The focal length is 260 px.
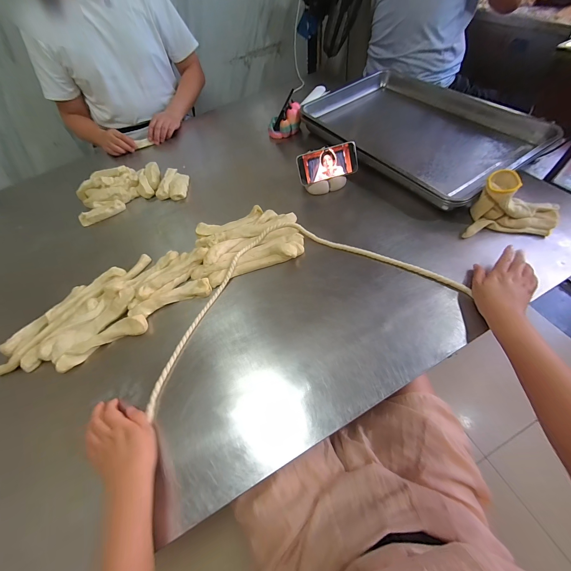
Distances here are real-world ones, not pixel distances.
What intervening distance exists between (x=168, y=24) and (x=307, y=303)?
1143 mm

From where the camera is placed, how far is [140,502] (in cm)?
35.3

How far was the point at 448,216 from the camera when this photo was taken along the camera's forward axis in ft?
2.01

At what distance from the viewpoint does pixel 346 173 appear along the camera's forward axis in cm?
69.2

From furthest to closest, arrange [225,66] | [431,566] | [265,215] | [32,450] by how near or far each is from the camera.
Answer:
[225,66]
[32,450]
[265,215]
[431,566]

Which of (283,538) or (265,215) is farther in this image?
(265,215)

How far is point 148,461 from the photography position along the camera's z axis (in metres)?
0.39

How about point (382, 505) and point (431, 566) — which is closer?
point (431, 566)

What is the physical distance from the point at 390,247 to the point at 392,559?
0.49 meters

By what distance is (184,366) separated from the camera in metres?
0.47

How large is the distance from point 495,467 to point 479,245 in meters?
0.83

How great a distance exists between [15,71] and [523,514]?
2416mm

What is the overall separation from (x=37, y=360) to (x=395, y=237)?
0.76 m

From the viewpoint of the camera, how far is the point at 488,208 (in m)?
0.55

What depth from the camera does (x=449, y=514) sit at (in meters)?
0.42

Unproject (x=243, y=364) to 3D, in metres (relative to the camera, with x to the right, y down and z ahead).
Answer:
(-0.074, 0.139, 0.459)

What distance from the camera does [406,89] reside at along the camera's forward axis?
89.8 cm

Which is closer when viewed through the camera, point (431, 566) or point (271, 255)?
point (431, 566)

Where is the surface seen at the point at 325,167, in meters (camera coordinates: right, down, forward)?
(0.103, -0.306, 0.678)

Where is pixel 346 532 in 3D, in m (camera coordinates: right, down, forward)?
(0.090, 0.364, 0.389)

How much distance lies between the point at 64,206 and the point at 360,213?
1218 millimetres

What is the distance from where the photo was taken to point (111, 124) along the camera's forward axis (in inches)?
38.56

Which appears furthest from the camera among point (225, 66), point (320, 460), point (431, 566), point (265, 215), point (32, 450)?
point (225, 66)
